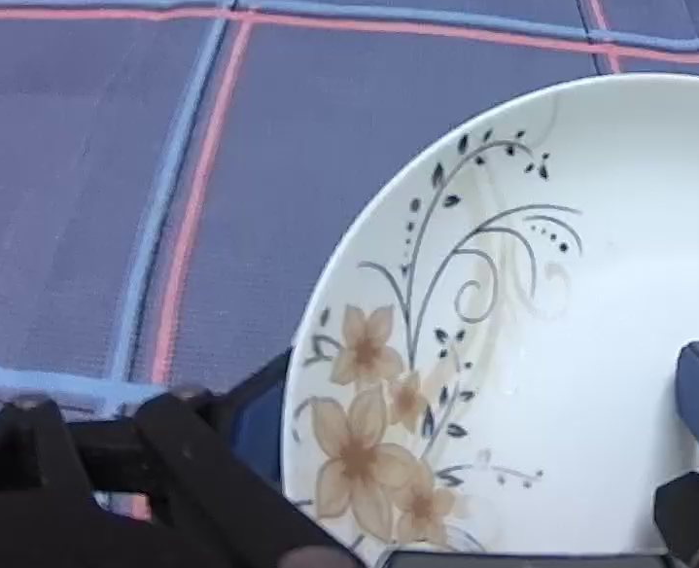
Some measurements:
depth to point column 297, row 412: 0.122 m
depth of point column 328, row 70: 0.254 m
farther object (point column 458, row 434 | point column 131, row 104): Point column 131, row 104
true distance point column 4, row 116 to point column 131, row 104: 0.050 m
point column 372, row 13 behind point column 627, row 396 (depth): 0.127 m
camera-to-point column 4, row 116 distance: 0.236 m
